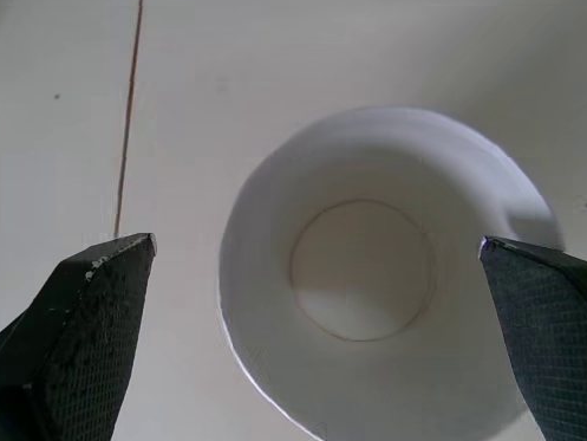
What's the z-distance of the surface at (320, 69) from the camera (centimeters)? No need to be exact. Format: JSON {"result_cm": 18}
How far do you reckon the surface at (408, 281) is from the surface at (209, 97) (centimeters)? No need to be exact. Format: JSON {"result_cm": 11}
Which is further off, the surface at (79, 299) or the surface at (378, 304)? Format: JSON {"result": "surface at (378, 304)"}
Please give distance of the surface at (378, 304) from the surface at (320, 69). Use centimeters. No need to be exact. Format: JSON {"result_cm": 9}
